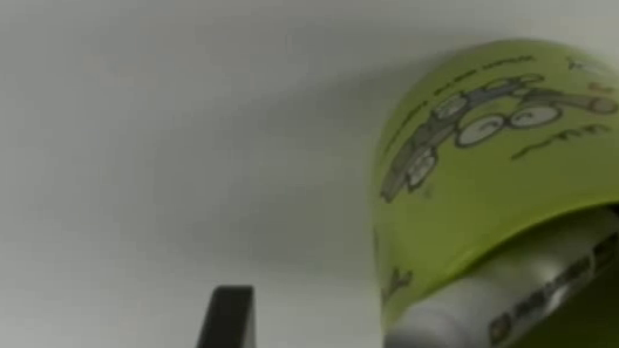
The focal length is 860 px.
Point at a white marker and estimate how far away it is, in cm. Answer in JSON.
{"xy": [462, 326], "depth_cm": 14.0}
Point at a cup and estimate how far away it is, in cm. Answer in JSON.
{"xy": [525, 135], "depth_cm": 17.7}
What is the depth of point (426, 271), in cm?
16.1
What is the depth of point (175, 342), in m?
0.280
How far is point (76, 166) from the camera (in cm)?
25.0
